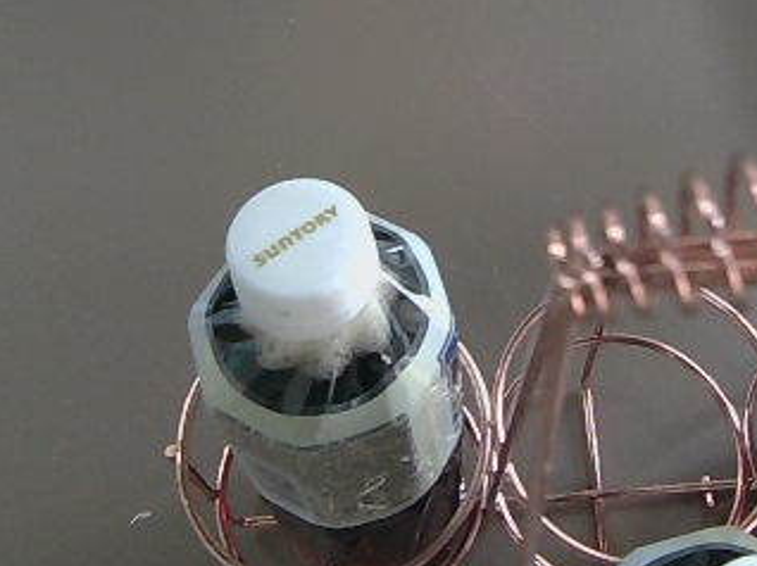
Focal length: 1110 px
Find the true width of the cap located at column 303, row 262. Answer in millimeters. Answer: 30 millimeters
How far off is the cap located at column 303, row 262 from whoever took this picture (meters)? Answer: 0.227 meters
